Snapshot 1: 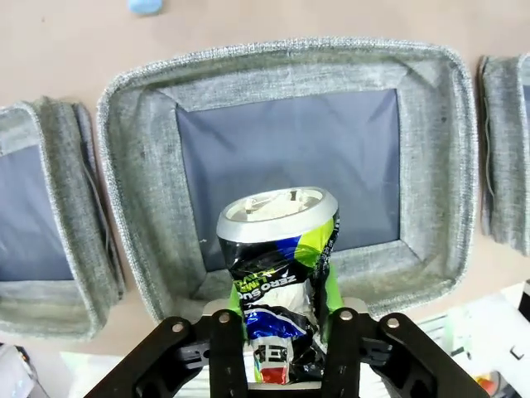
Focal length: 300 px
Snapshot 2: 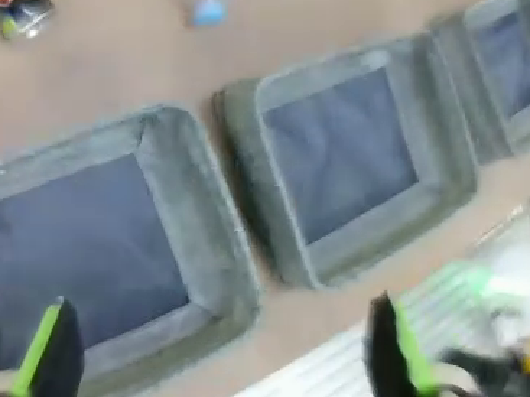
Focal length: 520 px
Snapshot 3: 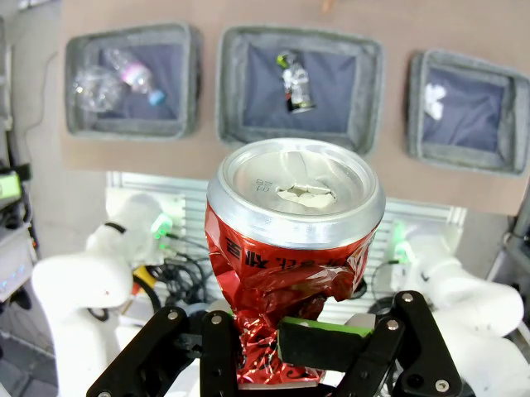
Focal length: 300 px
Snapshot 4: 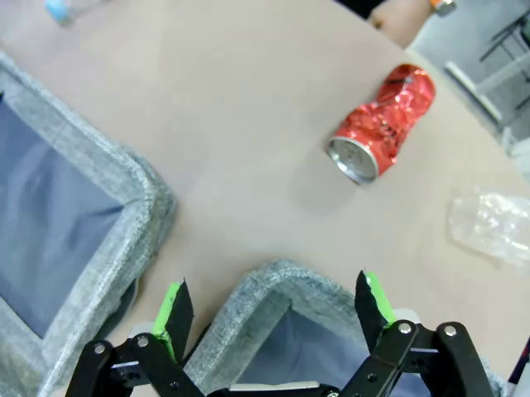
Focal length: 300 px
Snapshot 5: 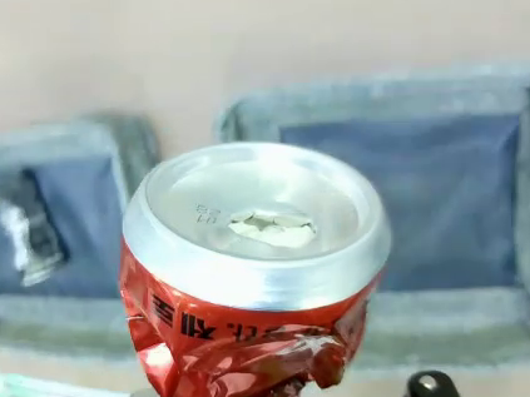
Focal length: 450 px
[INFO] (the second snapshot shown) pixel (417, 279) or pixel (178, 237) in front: Pixel (178, 237).
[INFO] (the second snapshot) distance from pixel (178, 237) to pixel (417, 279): 13 in.
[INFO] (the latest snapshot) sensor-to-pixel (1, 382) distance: 27 in.
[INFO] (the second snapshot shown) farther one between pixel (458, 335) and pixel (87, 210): Pixel (458, 335).
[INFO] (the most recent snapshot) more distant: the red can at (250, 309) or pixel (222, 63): Pixel (222, 63).
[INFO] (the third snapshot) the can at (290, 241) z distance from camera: 4 in.
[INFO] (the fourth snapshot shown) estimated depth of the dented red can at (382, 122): 9 in.
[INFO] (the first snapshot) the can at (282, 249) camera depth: 4 in.
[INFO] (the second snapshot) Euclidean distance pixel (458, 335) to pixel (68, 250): 29 in.
